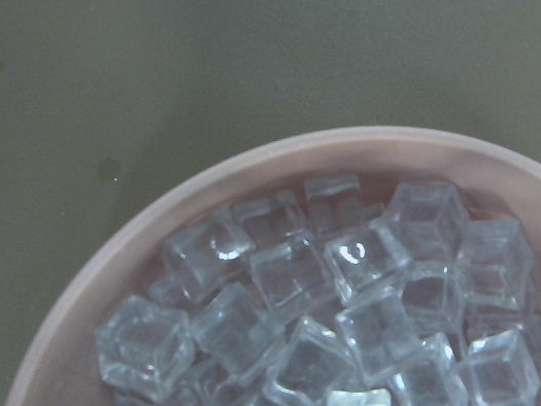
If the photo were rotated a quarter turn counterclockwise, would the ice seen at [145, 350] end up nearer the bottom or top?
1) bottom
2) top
1)

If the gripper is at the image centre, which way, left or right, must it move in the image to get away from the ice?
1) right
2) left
1)

